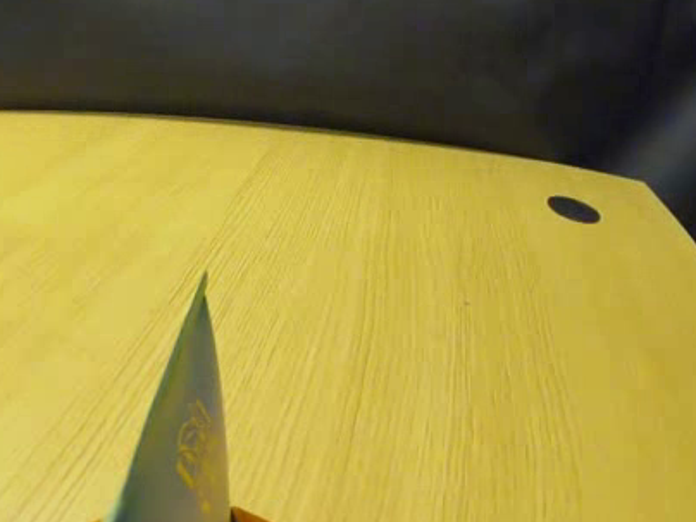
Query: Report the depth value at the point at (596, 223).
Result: 0.547 m
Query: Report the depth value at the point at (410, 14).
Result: 0.603 m
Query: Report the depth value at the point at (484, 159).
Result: 0.663 m
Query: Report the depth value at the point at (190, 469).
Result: 0.096 m
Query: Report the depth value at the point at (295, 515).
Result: 0.225 m
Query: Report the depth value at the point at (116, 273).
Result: 0.366 m
